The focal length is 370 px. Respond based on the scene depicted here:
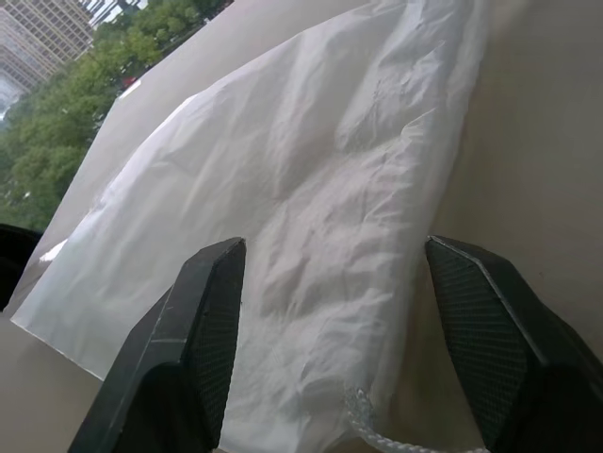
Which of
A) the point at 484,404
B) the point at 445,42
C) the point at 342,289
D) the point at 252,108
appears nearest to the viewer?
the point at 484,404

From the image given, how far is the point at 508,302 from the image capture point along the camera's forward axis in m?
0.066

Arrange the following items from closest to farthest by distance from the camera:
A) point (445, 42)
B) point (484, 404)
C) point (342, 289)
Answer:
point (484, 404), point (342, 289), point (445, 42)

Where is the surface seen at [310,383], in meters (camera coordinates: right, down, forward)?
(0.002, 0.039, 0.092)

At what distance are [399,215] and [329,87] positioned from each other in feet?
0.321

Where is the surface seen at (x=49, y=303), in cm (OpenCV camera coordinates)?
(-14.9, 4.5, 21.5)

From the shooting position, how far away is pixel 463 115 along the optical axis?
0.130 meters

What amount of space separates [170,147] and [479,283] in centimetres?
19.8

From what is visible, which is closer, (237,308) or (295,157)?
(237,308)

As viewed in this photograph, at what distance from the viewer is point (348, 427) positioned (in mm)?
80

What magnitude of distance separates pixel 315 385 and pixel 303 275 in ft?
0.123

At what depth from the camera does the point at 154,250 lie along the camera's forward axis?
7.57 inches

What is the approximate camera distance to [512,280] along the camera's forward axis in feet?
0.229

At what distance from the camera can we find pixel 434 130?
0.398 feet

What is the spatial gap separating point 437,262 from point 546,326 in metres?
0.033

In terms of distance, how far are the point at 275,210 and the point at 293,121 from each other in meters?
0.050

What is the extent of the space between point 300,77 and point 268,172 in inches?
2.20

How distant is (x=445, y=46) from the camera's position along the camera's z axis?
0.476 ft

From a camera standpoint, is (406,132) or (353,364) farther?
(406,132)

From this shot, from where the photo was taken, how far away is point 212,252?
86 mm

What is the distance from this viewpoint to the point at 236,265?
9.1 centimetres

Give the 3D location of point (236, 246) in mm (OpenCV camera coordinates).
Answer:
(-17, 5, 93)

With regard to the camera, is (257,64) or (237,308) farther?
(257,64)
